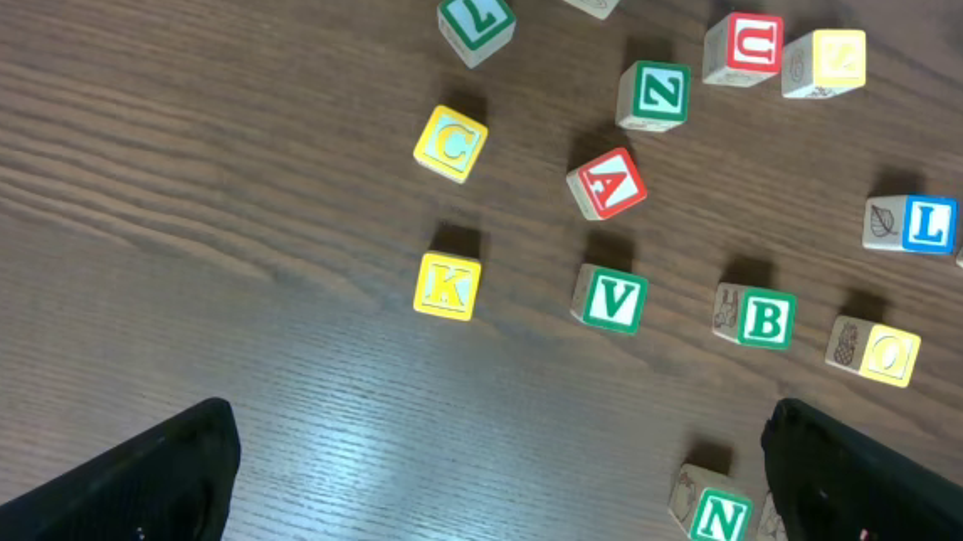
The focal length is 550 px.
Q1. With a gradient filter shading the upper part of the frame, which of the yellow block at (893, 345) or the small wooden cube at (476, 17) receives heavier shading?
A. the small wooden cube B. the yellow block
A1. A.

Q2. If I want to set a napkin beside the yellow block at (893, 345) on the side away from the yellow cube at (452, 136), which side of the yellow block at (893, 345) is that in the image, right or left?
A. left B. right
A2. B.

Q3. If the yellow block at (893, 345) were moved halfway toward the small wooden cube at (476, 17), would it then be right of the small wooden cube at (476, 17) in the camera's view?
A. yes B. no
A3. A.

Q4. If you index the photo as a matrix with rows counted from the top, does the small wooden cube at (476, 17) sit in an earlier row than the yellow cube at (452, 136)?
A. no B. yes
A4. B.

